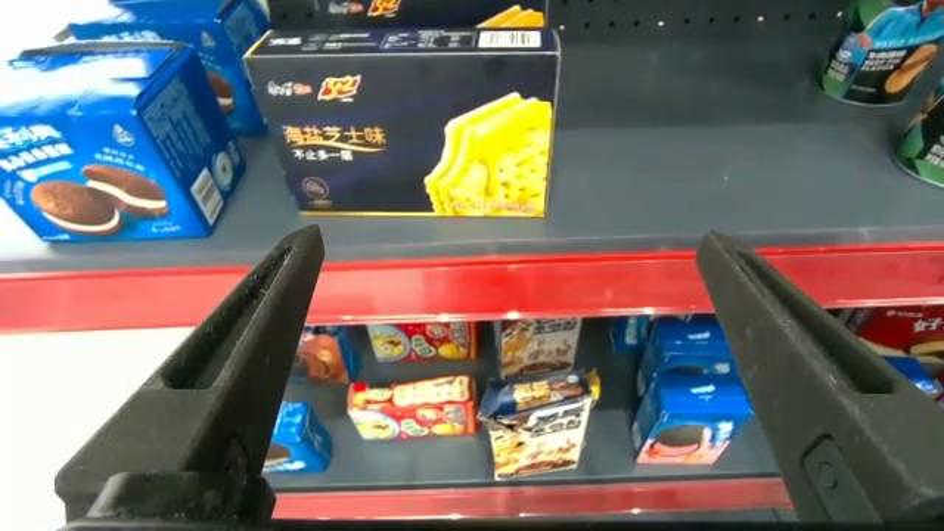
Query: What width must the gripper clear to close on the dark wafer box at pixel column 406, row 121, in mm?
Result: 98 millimetres
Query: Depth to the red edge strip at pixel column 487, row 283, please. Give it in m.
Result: 0.270 metres
